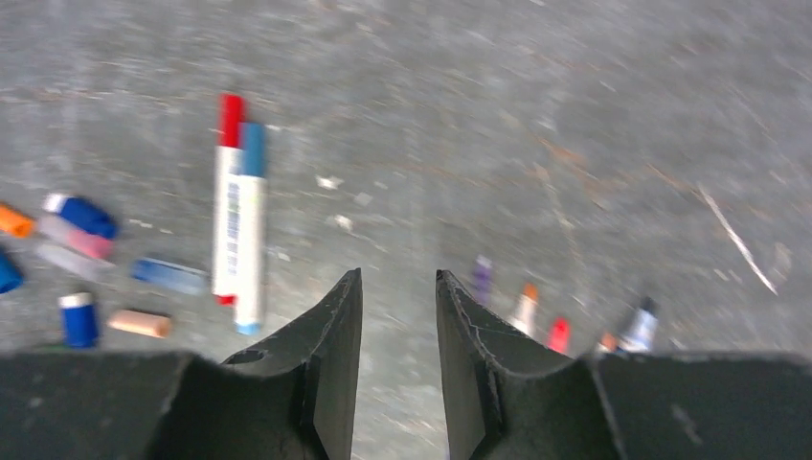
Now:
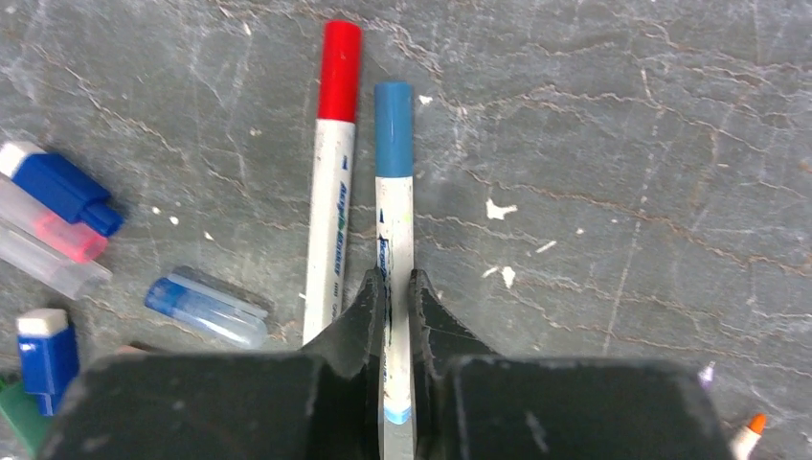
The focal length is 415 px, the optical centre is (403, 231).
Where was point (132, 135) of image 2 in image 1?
[118, 180]
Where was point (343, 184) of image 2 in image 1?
[236, 184]
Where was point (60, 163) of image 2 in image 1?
[81, 202]
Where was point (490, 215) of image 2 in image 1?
[324, 186]
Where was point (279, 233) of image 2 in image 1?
[205, 221]
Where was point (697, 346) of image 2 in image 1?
[476, 245]
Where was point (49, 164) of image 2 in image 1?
[76, 202]
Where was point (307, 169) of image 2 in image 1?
[213, 180]
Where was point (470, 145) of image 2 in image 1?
[303, 147]
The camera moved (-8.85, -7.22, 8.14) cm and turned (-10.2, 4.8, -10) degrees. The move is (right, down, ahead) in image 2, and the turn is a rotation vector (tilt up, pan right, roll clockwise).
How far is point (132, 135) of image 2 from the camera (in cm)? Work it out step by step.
Same point in image 1: (118, 180)
Lens distortion: small
Corrected for the turn = (118, 180) rotated by (10.2, -4.8, 10) degrees = (69, 38)
Shift in y = 38 − 135 = -97 px
Pixels from centre = 38 − 231 = -193 px
Depth = (focal length × move down − pixels from centre × move ahead) / shift = (415 × (-7.22) − (-193) × 8.14) / (-97) = (-2996.3 − (-1571.02)) / (-97) = -1425.28 / (-97) = 14.7 cm
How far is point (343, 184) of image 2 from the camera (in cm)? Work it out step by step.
Same point in image 1: (236, 184)
Lens distortion: small
Corrected for the turn = (236, 184) rotated by (10.2, -4.8, 10) degrees = (204, 69)
Shift in x = 204 − 343 = -139 px
Pixels from centre = 204 − 403 = -199 px
Depth = (focal length × move right − pixels from centre × move ahead) / shift = (415 × (-8.85) − (-199) × 8.14) / (-139) = (-3672.75 − (-1619.86)) / (-139) = -2052.89 / (-139) = 14.8 cm
